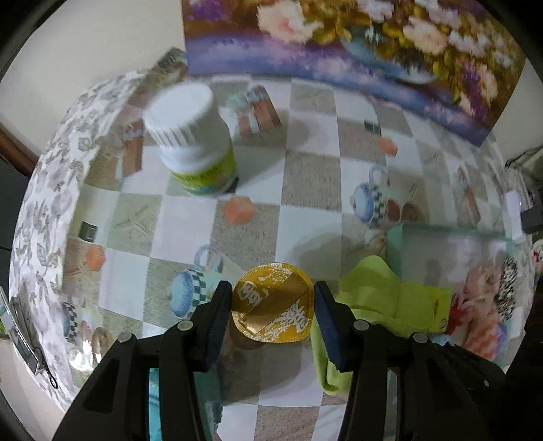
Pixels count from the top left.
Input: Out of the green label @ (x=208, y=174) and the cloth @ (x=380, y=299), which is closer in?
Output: cloth
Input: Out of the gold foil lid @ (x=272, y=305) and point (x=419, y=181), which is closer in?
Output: gold foil lid @ (x=272, y=305)
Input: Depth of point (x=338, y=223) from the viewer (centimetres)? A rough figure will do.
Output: 19
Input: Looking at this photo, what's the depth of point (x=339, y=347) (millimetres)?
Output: 70
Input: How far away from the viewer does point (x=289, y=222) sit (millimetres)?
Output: 194
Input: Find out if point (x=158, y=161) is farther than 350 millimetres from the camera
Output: Nope.
